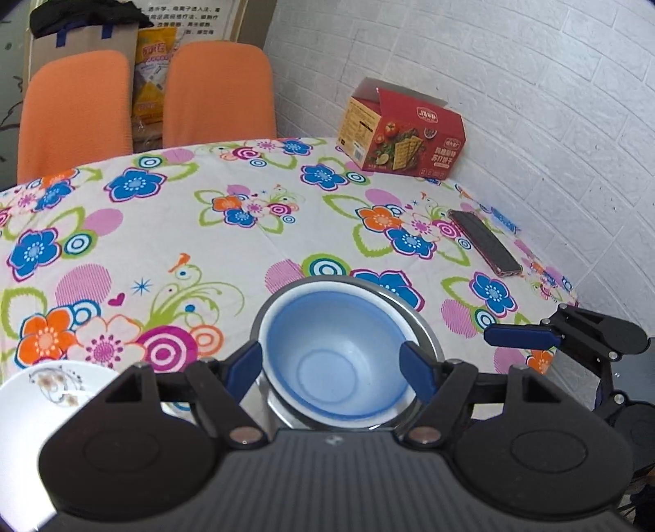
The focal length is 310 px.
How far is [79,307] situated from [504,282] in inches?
20.85

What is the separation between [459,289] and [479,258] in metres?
0.109

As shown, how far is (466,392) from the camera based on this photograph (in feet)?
0.248

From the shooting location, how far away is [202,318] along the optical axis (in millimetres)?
237

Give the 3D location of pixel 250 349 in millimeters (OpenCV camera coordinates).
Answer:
(-39, 35, 129)

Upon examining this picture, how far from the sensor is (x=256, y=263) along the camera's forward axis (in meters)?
0.300

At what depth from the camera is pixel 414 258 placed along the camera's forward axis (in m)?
0.385

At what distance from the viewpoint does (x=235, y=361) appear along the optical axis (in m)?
0.113

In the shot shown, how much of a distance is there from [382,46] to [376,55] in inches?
1.38

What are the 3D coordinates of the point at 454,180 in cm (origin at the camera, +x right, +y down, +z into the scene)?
(27.0, -21.2, 64.9)

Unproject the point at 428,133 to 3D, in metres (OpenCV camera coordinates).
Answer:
(0.171, -0.264, 0.522)

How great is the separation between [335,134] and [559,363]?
0.897 meters

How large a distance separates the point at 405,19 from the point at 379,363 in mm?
825

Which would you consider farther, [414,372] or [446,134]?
[446,134]

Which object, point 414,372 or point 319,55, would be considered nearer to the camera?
point 414,372

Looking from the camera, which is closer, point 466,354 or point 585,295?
point 466,354

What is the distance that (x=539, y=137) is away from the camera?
1.524 feet

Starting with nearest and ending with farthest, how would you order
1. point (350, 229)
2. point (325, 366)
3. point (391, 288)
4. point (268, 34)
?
1. point (325, 366)
2. point (391, 288)
3. point (350, 229)
4. point (268, 34)

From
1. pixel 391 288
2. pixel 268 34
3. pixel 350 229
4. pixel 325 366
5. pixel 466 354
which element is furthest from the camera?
pixel 268 34

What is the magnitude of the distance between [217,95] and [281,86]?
15.91 inches

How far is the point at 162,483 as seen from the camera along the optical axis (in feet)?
0.130

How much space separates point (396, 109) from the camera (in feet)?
1.557

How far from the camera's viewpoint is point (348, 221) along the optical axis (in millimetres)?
403
